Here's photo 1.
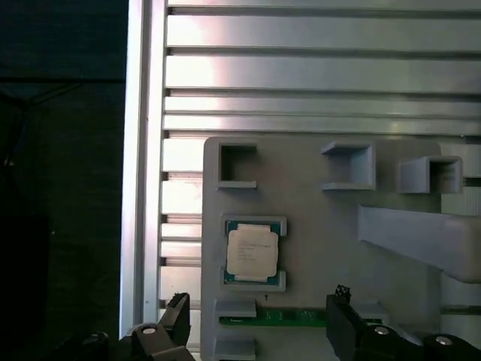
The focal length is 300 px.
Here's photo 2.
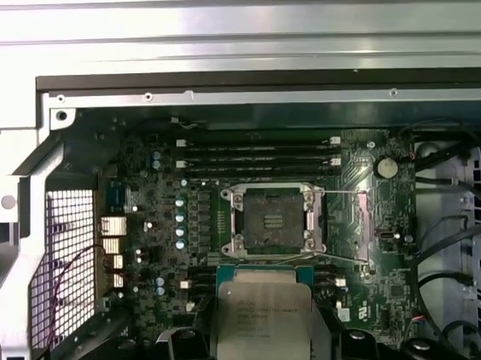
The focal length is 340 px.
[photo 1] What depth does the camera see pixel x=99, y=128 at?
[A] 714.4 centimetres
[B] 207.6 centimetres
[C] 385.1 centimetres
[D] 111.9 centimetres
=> [D]
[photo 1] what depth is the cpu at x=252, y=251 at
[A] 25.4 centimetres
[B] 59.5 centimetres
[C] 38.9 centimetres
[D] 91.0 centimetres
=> [A]
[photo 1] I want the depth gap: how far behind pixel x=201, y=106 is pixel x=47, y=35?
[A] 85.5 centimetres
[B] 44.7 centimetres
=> [A]
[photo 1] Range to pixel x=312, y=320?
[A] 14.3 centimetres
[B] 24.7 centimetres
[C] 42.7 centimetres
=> [B]
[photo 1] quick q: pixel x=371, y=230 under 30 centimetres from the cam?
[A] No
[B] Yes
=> [B]
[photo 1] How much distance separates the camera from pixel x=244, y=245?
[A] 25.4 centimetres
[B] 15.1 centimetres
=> [A]
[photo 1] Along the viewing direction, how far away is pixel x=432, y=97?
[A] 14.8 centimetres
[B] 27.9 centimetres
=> [B]
